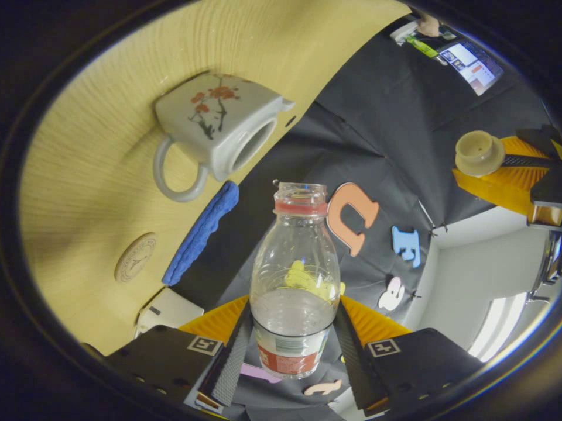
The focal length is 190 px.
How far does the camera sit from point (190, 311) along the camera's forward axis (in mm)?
468

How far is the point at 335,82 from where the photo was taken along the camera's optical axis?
63.7 cm

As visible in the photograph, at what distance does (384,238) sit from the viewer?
955 mm

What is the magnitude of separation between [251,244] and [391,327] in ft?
2.07

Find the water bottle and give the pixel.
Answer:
(295,275)

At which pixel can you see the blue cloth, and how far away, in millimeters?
(202, 231), 419 millimeters

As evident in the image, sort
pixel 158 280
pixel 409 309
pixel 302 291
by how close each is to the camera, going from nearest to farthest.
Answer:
pixel 302 291
pixel 158 280
pixel 409 309

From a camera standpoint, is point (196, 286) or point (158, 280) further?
point (196, 286)

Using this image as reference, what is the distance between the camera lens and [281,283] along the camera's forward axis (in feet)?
0.33

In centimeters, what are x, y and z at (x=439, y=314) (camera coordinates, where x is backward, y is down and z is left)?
(-159.2, 176.2, -230.4)

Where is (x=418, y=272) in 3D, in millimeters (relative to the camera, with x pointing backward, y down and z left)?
(-1076, 533, -1031)

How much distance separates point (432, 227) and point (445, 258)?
1823 millimetres

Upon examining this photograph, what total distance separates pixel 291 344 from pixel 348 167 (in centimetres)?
93.9

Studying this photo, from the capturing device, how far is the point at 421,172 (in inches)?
34.52

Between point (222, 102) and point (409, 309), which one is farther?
point (409, 309)

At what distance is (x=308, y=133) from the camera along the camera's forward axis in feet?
2.79

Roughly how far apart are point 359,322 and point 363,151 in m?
1.07

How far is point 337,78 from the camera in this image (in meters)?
0.61

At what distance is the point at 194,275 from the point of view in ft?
1.93
